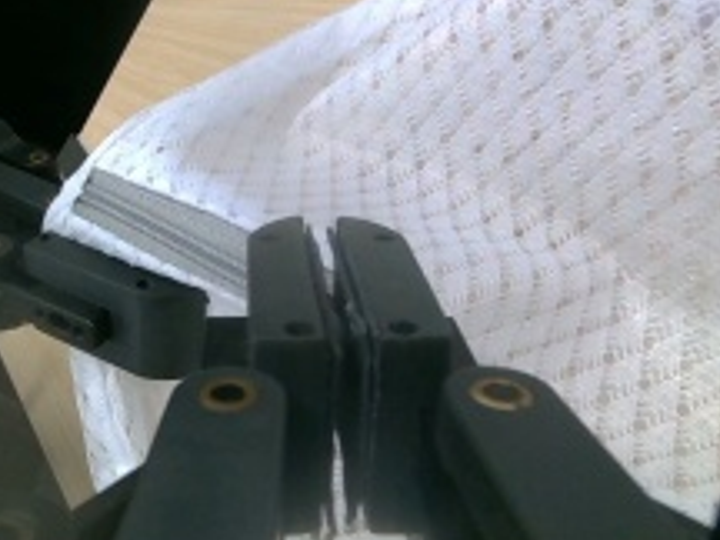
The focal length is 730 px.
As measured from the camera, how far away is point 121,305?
0.412 ft

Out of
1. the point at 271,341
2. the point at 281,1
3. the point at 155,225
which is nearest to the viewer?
the point at 271,341

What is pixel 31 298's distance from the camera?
12.5cm

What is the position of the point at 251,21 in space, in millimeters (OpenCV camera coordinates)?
(-49, -111, 315)

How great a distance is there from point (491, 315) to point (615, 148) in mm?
46

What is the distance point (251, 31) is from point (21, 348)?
20.5 centimetres

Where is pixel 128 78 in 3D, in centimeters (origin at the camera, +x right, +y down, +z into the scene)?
(-13.0, -10.8, 38.9)

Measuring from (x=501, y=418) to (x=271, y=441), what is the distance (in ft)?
0.07

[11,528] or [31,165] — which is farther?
[31,165]

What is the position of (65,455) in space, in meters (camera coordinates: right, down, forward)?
(-0.129, 0.081, 0.304)

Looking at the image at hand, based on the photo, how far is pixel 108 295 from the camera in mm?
126

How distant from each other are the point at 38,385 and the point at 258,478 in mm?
323

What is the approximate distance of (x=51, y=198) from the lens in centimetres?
14.4

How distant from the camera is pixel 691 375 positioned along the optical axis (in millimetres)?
155

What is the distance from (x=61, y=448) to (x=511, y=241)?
22.7cm

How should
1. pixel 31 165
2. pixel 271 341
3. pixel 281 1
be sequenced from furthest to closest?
pixel 281 1 → pixel 31 165 → pixel 271 341

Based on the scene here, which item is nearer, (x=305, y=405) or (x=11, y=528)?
(x=11, y=528)

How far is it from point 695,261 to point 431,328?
0.335 feet

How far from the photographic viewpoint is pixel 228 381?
68mm

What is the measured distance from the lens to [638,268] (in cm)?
16.7

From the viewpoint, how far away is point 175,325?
11.8cm

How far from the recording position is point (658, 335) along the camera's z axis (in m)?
0.16

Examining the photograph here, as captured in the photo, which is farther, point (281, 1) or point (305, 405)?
point (281, 1)
